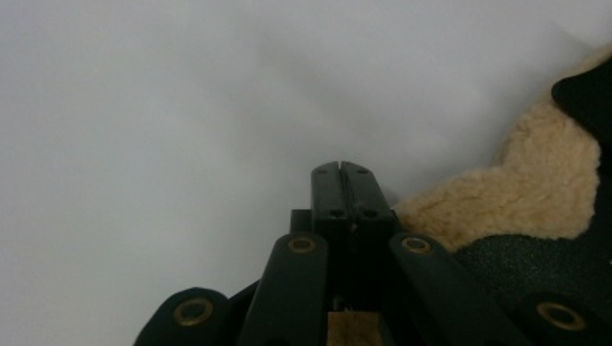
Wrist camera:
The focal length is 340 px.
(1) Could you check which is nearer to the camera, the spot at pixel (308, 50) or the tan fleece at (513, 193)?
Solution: tan fleece at (513, 193)
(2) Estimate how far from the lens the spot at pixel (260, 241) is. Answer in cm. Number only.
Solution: 12.2
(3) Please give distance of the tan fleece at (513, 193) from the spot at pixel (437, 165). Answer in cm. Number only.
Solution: 3.2
